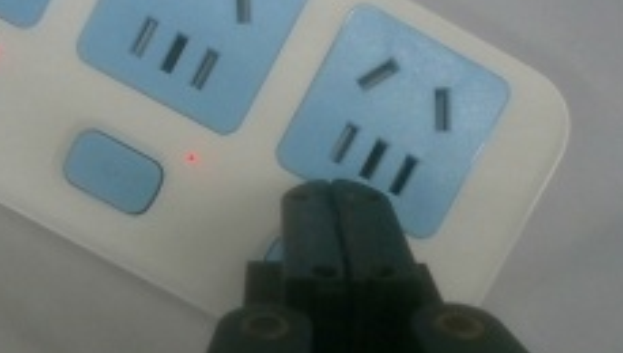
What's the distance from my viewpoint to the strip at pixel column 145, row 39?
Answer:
That's 11 centimetres.
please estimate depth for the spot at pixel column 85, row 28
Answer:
I'd say 11 centimetres.
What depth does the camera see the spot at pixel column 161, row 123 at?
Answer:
Maybe 11 centimetres.
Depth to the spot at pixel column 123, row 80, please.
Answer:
The camera is 11 centimetres from the spot at pixel column 123, row 80.
